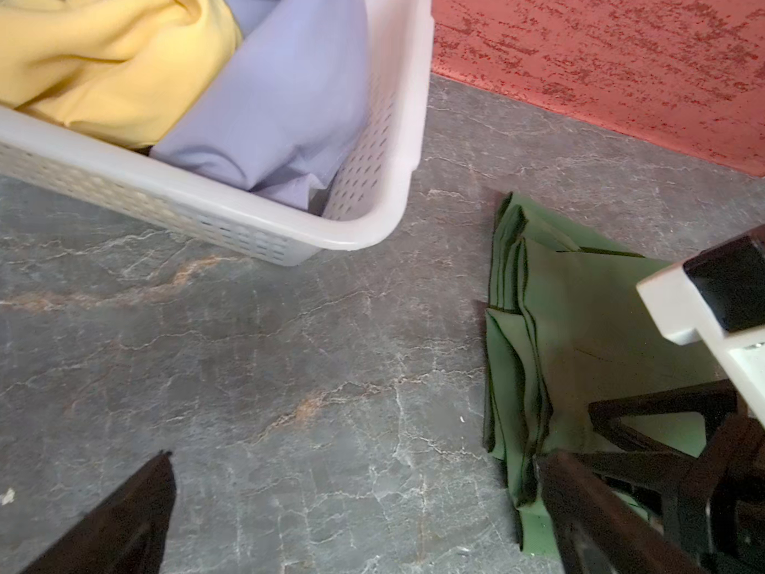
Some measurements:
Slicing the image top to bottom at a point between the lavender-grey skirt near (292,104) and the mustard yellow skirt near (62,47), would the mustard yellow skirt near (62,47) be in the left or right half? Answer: Left
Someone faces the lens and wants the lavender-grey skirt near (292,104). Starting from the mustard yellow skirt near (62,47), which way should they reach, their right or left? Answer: Left
